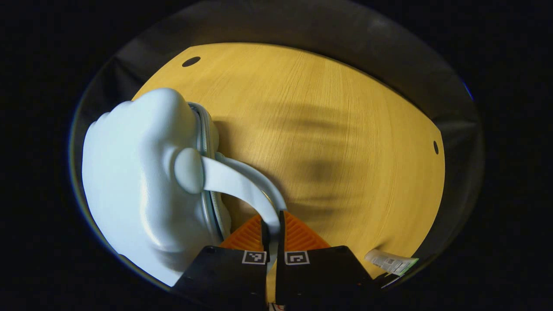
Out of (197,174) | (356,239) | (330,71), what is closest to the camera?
(197,174)

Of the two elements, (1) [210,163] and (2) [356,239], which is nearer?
(1) [210,163]

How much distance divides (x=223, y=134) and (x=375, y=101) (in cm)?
26.7

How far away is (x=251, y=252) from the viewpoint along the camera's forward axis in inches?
2.47

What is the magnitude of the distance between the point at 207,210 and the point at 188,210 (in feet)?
0.060

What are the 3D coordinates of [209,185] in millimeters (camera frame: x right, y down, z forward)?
(-54, 27, 101)

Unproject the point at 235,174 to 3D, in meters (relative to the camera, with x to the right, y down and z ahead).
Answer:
(-0.032, 0.017, 0.104)

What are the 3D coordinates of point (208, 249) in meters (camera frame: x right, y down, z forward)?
(-0.042, 0.066, 0.059)

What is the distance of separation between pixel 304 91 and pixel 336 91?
0.181ft

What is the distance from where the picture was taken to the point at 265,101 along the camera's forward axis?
0.190 meters

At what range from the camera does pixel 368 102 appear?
7.50 inches

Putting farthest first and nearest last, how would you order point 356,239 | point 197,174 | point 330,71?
point 330,71
point 356,239
point 197,174

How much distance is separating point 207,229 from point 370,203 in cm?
20.8

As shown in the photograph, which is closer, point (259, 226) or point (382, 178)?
point (259, 226)

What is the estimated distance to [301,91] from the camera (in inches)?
7.70

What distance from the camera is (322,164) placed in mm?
170

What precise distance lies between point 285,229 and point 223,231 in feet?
0.201

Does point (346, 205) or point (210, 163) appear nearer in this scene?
point (210, 163)

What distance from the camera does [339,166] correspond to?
169 millimetres

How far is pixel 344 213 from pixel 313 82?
9.20 inches

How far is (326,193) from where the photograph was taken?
0.532ft

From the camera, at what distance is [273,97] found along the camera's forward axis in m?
0.193

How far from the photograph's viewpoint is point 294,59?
21.5cm
